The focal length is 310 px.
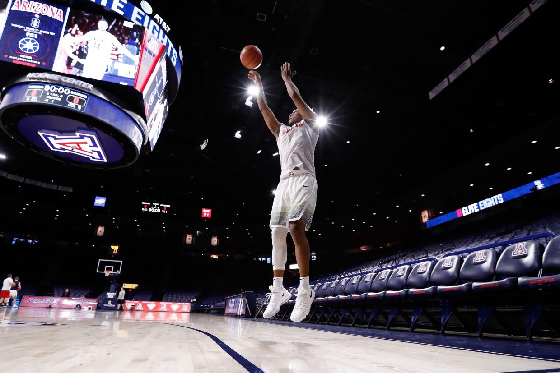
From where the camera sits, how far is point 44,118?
723 cm

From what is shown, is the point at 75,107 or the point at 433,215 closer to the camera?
the point at 75,107

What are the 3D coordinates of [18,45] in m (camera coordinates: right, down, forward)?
(-4.85, -2.61, 5.84)

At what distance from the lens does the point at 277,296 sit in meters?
2.26

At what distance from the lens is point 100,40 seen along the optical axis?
20.8ft

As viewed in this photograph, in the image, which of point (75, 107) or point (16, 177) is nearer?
point (75, 107)

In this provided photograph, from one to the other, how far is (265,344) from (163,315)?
30.7 feet

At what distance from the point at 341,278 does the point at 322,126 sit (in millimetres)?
7101

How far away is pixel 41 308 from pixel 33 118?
8.74m

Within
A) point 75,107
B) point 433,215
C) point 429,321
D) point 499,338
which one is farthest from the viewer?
point 433,215

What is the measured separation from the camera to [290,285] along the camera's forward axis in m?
19.3

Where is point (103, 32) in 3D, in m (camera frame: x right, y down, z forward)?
(-3.55, -3.11, 6.34)

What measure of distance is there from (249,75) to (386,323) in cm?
340

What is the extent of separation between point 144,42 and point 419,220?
51.6ft

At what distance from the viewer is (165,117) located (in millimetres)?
8705

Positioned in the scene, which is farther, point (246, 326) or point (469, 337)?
point (246, 326)

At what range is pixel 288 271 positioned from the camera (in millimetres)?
22606

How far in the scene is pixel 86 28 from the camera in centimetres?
627

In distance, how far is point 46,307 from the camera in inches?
550

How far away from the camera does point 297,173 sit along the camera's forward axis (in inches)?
94.0

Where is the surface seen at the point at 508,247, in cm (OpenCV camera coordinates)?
(194, 52, 268)

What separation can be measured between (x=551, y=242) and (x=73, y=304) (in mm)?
17997

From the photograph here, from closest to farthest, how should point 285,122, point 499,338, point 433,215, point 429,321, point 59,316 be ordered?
point 499,338, point 429,321, point 59,316, point 285,122, point 433,215
